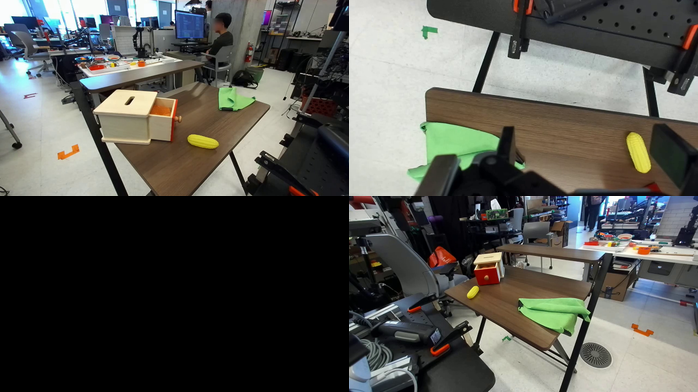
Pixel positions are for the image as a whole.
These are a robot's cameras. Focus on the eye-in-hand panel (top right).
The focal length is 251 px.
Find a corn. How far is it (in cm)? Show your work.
Location: (638, 152)
Opposite edges: (631, 131), (645, 173)
Apparent size = sqrt((645 - 631)^2 + (173 - 131)^2) = 44 px
Physical size ≈ 9.1 cm
Distance = focal length * physical size / apparent size = 251 * 9.1 / 44 = 51.9 cm
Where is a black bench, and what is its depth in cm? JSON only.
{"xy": [617, 38], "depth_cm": 43.7}
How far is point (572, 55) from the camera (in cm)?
124.0
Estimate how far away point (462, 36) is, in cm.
125.4
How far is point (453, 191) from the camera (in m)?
0.10
